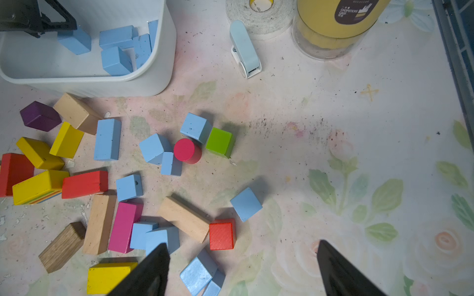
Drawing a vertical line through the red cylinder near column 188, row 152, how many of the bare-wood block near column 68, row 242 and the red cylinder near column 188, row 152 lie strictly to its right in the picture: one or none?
None
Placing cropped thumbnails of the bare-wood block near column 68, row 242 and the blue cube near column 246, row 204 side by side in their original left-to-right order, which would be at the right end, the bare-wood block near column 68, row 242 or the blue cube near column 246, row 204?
The blue cube
